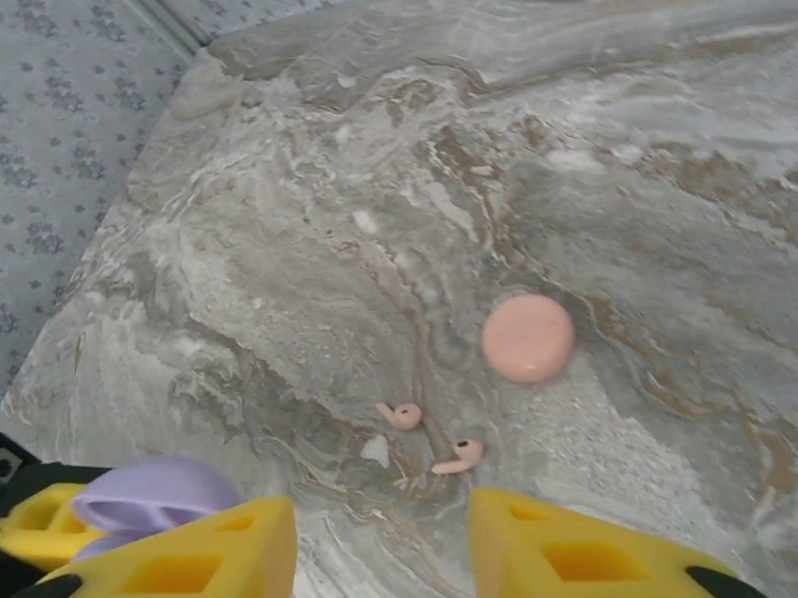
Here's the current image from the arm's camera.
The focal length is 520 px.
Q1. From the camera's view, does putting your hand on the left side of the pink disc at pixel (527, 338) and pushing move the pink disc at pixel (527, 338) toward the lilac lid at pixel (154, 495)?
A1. no

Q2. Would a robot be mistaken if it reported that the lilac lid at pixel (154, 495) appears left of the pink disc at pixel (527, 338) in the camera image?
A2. no

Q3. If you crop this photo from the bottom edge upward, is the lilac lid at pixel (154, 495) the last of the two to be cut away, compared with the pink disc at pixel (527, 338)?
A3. no

